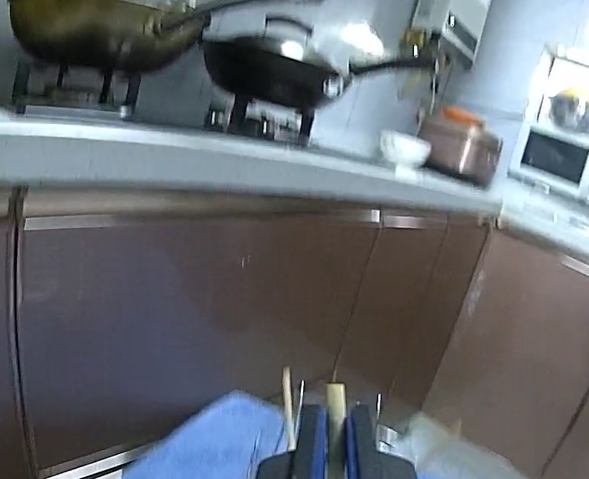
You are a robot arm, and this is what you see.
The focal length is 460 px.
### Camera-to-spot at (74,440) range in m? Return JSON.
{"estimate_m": 0.444}

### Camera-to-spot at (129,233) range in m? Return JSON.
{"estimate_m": 0.426}

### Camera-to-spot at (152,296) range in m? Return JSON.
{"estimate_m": 0.471}

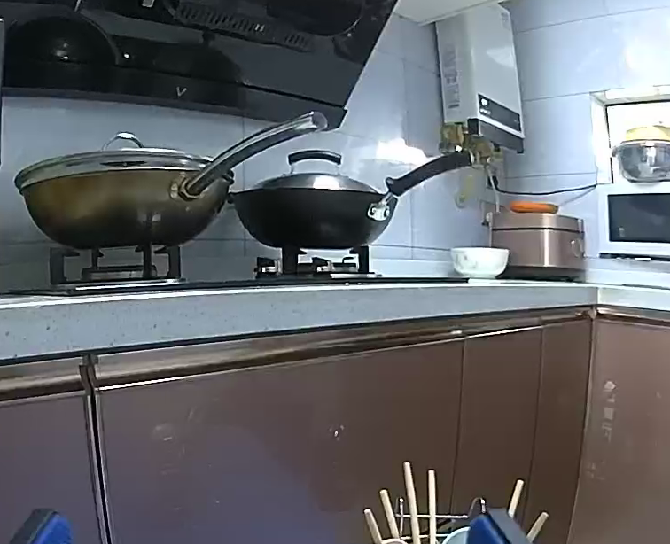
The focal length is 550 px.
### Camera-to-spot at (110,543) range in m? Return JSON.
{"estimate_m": 0.435}

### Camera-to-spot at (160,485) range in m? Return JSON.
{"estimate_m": 0.475}

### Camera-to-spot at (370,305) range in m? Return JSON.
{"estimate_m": 0.661}

